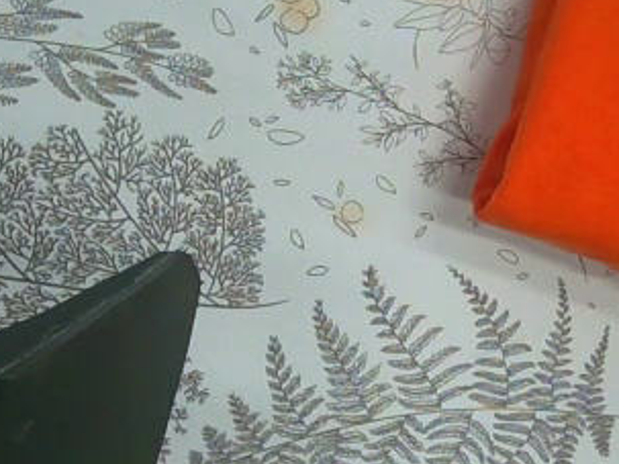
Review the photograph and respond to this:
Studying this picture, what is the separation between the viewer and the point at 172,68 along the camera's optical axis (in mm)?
240

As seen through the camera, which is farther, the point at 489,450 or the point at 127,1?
the point at 489,450

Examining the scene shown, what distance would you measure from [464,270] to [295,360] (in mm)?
63

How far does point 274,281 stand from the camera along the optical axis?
254 mm

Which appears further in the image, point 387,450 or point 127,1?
point 387,450

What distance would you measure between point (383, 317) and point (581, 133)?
87 mm

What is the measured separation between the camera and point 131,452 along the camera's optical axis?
0.129m

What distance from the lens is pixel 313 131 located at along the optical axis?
251 mm

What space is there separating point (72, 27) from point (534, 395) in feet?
0.630

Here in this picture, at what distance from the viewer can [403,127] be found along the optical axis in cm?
25.8

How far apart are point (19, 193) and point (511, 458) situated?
182 millimetres

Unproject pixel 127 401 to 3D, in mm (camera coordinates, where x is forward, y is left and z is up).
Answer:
(126, 26, -25)

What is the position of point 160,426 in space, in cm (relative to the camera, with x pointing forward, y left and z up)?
(14.2, 2.4, -3.2)

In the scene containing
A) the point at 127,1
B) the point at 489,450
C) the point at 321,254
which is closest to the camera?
the point at 127,1

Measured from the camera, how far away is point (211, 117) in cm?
24.4

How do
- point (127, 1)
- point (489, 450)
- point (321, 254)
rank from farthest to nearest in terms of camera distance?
point (489, 450) > point (321, 254) > point (127, 1)

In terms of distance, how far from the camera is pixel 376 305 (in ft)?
0.862

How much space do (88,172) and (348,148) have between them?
77 mm

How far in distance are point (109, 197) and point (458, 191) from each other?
109mm

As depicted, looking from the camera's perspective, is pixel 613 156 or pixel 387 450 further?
pixel 387 450

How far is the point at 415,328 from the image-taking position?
0.267 m

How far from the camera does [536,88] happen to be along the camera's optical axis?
235 millimetres

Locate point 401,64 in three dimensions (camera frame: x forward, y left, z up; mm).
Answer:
(255, -30, 54)
